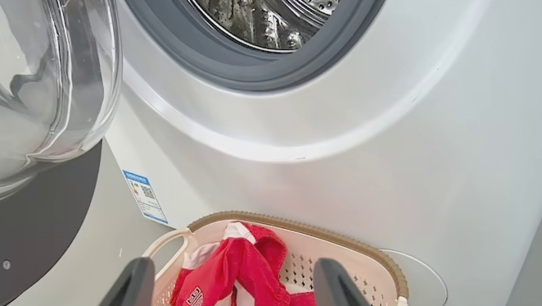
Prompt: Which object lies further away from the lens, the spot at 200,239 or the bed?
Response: Not in the image

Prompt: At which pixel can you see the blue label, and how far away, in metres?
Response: 144,193, 0.699 meters

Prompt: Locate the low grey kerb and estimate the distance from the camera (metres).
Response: No low grey kerb in this image

